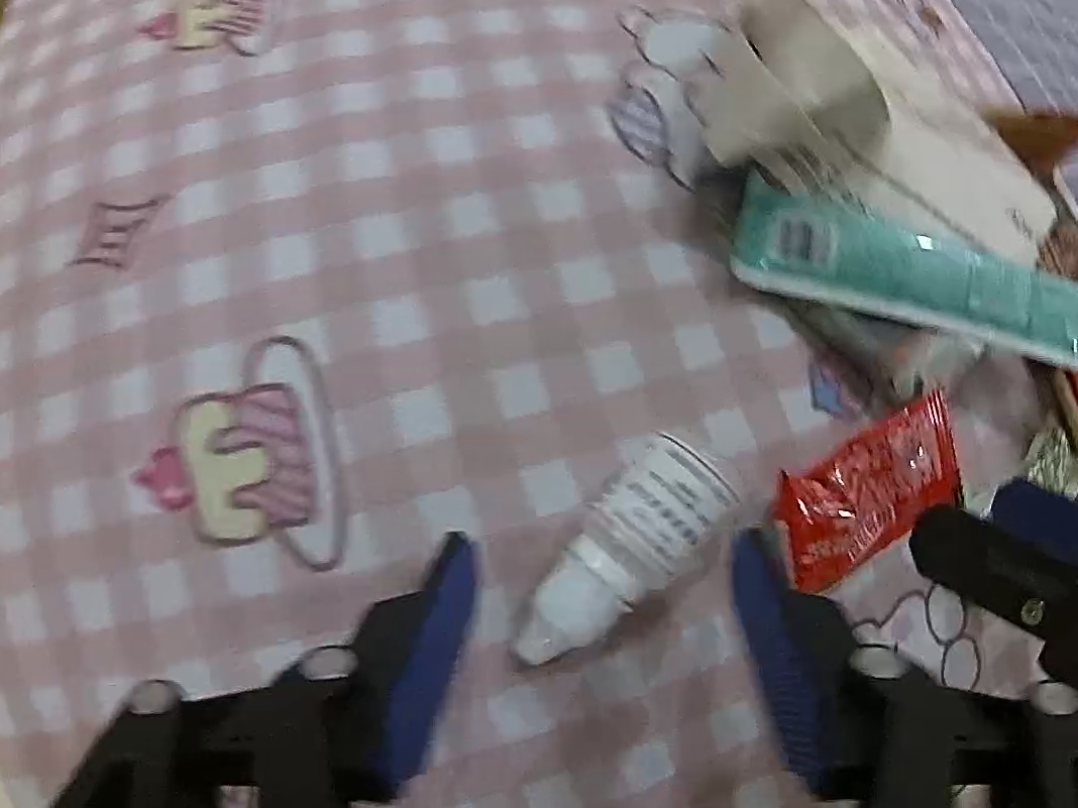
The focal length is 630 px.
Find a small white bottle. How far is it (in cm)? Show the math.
Pixel: (641, 543)
Edge pixels: (526, 665), (716, 459)
Apparent size = sqrt((716 - 526)**2 + (665 - 459)**2) = 280 px
Real size ~ 6.4 cm
Depth = focal length * real size / apparent size = 630 * 6.4 / 280 = 14.4 cm
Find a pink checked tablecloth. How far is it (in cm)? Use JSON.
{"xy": [297, 168], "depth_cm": 14.5}
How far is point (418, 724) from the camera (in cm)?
7.8
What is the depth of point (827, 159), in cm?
18.3
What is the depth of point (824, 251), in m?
0.165
